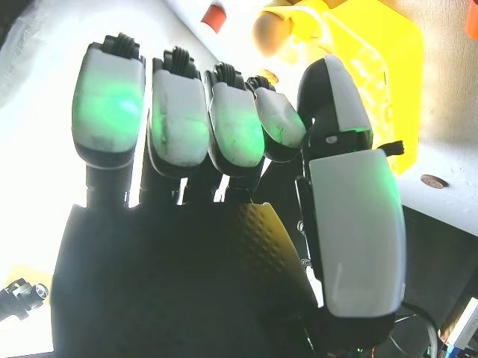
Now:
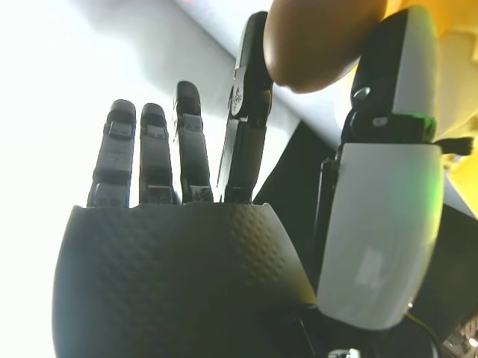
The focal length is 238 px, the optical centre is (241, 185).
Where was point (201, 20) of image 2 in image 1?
[221, 57]
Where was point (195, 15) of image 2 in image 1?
[218, 53]
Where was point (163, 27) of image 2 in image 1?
[199, 58]
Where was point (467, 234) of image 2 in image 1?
[415, 228]
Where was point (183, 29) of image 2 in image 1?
[209, 61]
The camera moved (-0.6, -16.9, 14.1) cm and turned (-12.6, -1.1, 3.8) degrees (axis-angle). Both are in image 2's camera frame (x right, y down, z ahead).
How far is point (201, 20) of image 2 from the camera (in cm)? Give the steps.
Same point in image 1: (221, 57)
Lens distortion: too large to triangulate
Depth ≈ 29.3 cm
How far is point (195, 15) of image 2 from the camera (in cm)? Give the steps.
Same point in image 1: (218, 53)
Lens distortion: too large to triangulate
Depth ≈ 28.9 cm
